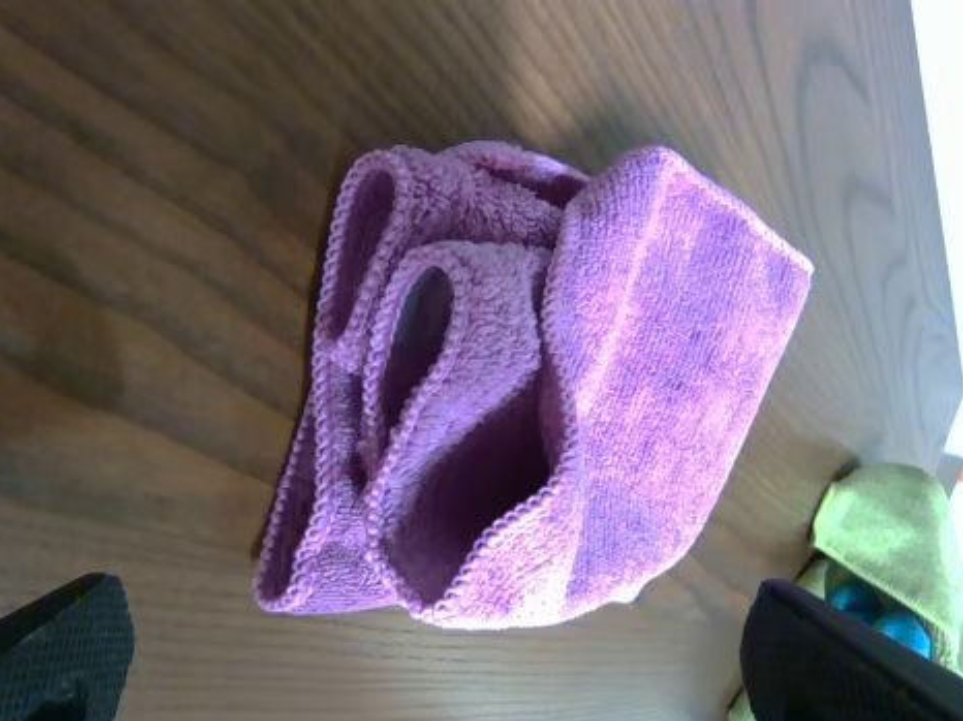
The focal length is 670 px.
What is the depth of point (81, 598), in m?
0.084
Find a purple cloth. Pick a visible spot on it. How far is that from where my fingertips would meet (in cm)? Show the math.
Where the fingertips would meet: at (423, 611), depth ≈ 9.5 cm
Purple cloth: at (534, 403), depth ≈ 14.4 cm
Forward = object depth - fingertip depth = 14.4 - 9.5 = 4.9 cm
Right of the fingertips ≈ 2.3 cm
Down from the fingertips ≈ -2.7 cm
Straight-line distance = √(forward² + right² + down²) = √(4.9² + 2.3² + (-2.7)²) = 6.0 cm
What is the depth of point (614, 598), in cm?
17.2
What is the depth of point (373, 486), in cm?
13.3
